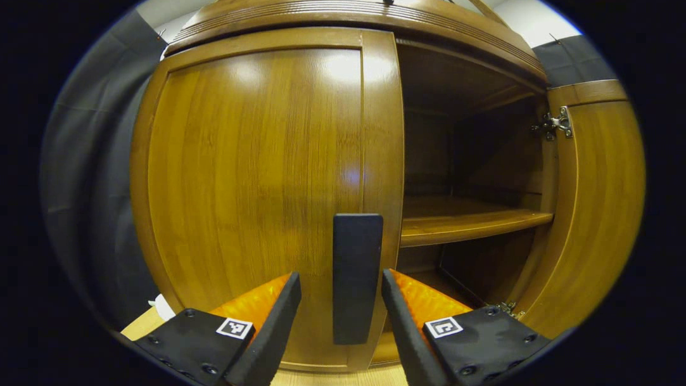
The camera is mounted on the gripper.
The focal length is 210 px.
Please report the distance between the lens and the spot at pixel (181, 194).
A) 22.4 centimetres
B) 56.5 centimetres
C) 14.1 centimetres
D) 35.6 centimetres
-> C) 14.1 centimetres
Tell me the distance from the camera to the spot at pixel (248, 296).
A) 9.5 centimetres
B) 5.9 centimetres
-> A) 9.5 centimetres
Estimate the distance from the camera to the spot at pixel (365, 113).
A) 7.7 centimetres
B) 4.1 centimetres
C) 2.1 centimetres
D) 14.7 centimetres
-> D) 14.7 centimetres
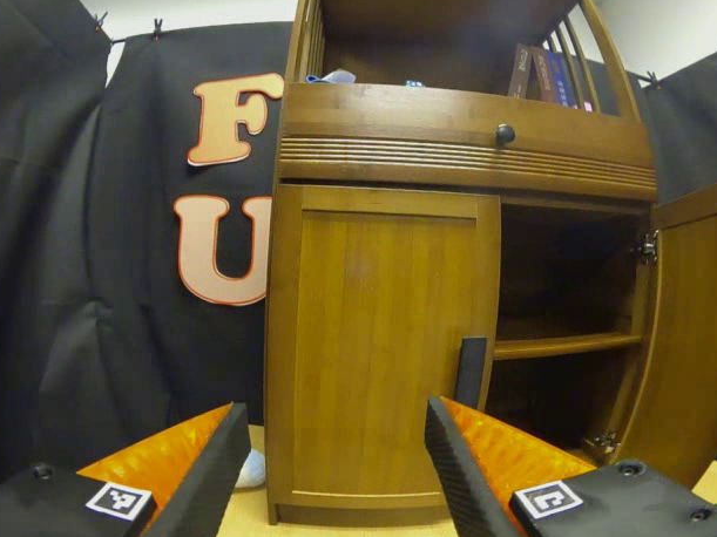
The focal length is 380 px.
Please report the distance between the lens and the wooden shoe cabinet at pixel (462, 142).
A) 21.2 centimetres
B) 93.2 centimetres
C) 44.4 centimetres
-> C) 44.4 centimetres
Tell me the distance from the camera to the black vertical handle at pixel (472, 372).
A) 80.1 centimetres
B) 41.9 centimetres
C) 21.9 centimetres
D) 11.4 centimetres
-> B) 41.9 centimetres
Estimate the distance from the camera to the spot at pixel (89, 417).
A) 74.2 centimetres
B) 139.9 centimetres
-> A) 74.2 centimetres
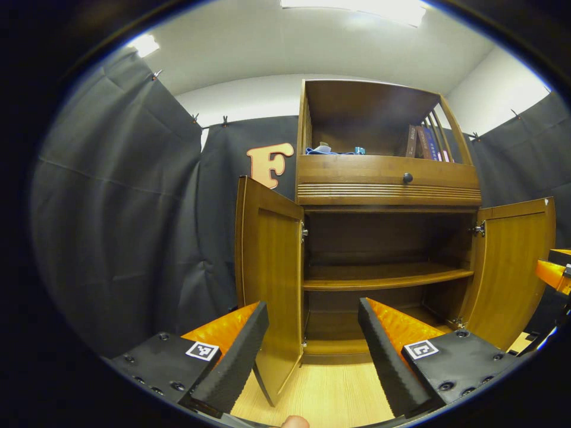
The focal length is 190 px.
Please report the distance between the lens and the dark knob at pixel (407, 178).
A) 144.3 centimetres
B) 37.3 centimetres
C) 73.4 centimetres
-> B) 37.3 centimetres
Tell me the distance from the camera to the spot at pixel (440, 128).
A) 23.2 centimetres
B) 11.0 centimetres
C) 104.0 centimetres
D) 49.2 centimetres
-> D) 49.2 centimetres
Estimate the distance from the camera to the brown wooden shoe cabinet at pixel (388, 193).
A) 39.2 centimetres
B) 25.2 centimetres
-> A) 39.2 centimetres
